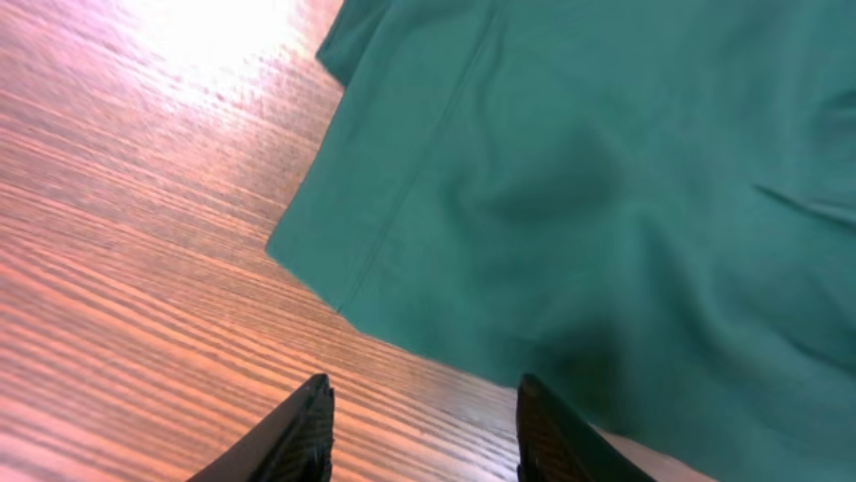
### Project the fingertip-to-green cloth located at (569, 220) vector onto the approach axis: how long is it?
[A] 4.8 in
[B] 6.8 in
[A] 4.8 in

### Relative to my gripper, is the green cloth on the left or the right?
[A] left
[B] right
[B] right

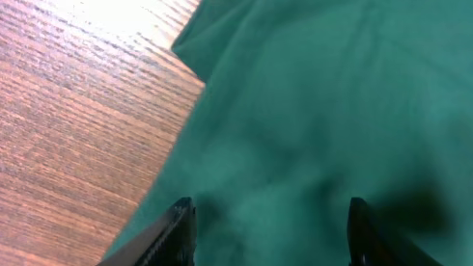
### Project the fingertip-to-green cloth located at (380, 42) vector onto the approach axis: how long is it?
[A] 1.5 in
[B] 2.4 in
[B] 2.4 in

### Relative to my gripper, is the green cloth on the left or the right?
[A] right
[B] left
[A] right

